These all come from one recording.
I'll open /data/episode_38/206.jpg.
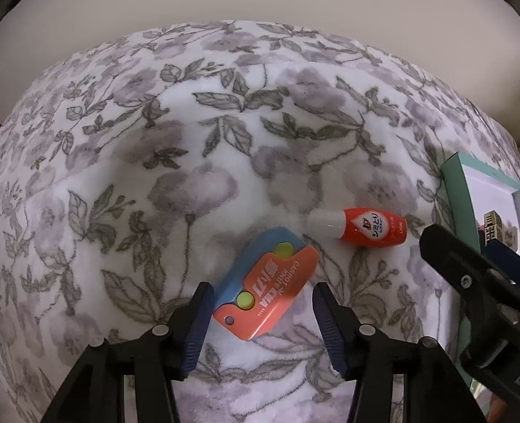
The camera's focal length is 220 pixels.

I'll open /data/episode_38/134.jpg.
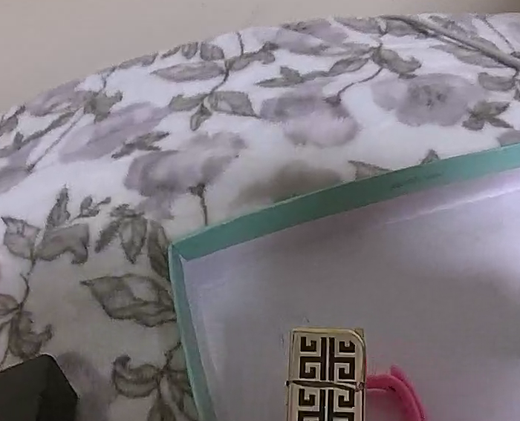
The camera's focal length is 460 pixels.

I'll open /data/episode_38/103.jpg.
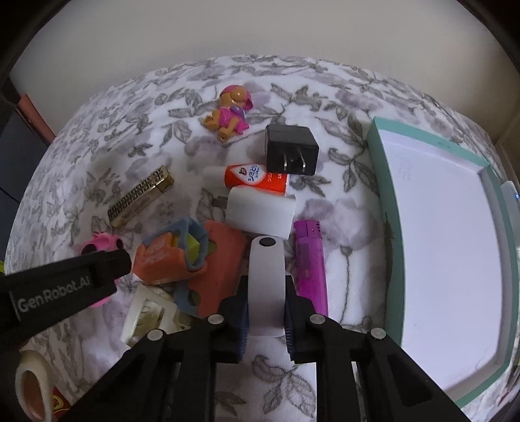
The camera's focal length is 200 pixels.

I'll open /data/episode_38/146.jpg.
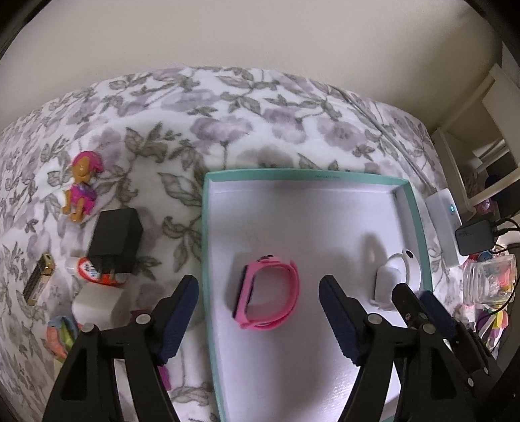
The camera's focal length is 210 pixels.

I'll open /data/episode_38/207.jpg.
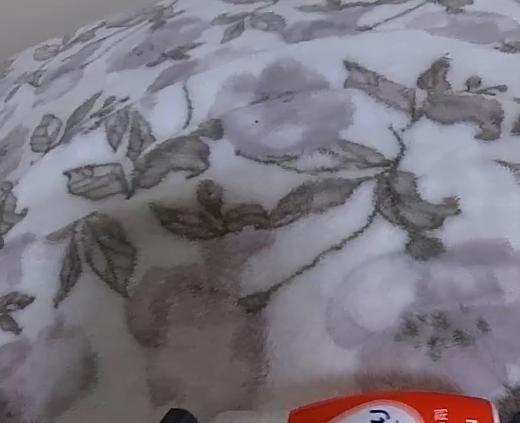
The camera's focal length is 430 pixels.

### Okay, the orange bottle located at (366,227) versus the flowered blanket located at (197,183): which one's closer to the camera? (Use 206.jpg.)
The orange bottle.

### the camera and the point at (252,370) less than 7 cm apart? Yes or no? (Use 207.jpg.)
No.

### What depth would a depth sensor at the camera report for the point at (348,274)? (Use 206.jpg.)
14.4 cm.

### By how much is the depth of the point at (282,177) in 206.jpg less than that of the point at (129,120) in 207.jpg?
5.3 cm.

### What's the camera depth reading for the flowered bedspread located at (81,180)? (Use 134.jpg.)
27.3 cm.

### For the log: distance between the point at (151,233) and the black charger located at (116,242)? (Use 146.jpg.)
4.5 cm.

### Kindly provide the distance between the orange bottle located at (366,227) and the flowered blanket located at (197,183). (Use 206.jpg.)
12.5 cm.

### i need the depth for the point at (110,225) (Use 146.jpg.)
13.7 cm.

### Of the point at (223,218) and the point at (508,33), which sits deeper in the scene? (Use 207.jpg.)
The point at (508,33).

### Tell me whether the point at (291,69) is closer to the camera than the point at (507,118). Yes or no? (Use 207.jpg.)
No.

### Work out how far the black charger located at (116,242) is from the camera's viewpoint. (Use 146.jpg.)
12.7 cm.

